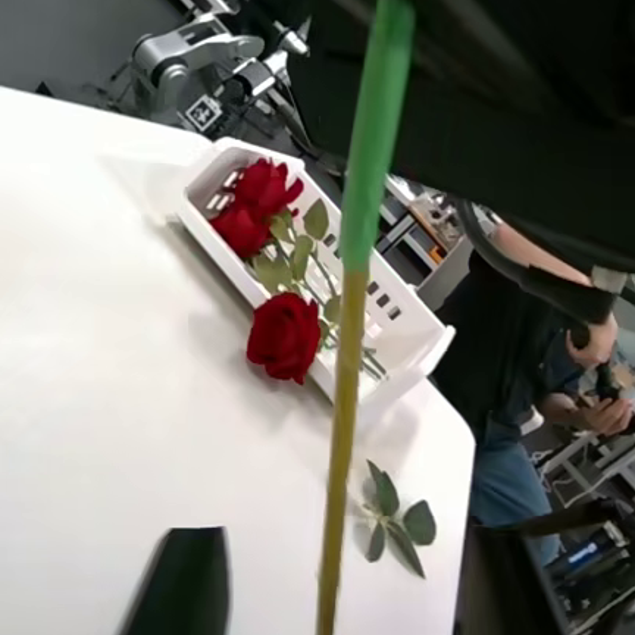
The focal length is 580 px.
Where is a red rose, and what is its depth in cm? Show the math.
Location: (287, 337)
Edge pixels: (275, 378), (293, 295)
Span in the image = sqrt((293 - 275)**2 + (378 - 295)**2) = 85 px
Real span ~ 8.8 cm
Distance from the camera = focal length * real span / span in the image = 580 * 8.8 / 85 = 60.0 cm
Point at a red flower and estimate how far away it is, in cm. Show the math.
Location: (263, 187)
Edge pixels: (245, 169), (284, 208)
Span in the image = sqrt((284 - 245)**2 + (208 - 169)**2) = 55 px
Real span ~ 7.2 cm
Distance from the camera = focal length * real span / span in the image = 580 * 7.2 / 55 = 75.9 cm
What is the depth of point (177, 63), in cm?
199.5
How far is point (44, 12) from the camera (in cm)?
318.9
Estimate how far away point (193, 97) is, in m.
2.146
